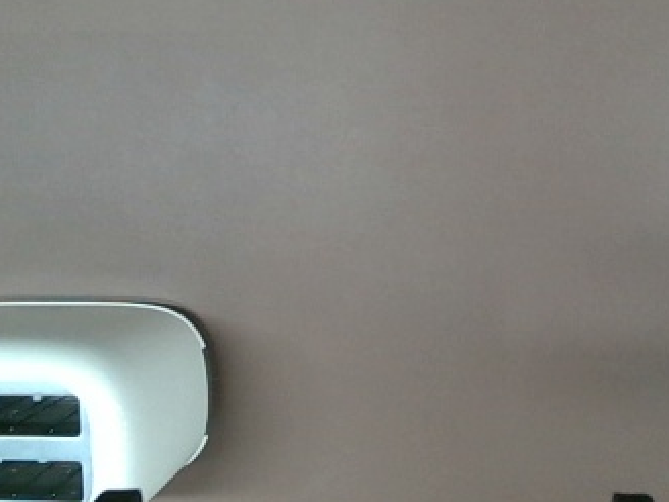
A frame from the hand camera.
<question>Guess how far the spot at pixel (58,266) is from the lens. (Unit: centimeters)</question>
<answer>about 66.5 cm</answer>
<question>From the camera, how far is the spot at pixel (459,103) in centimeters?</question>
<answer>about 60.6 cm</answer>
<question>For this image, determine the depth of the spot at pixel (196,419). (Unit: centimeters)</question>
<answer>about 61.4 cm</answer>
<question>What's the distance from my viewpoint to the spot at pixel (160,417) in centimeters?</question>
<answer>about 53.8 cm</answer>
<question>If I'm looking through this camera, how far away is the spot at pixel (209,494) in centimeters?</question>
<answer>about 66.2 cm</answer>
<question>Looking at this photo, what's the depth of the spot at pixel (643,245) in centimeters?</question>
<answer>about 59.4 cm</answer>
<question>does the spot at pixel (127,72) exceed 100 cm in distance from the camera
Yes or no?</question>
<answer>no</answer>
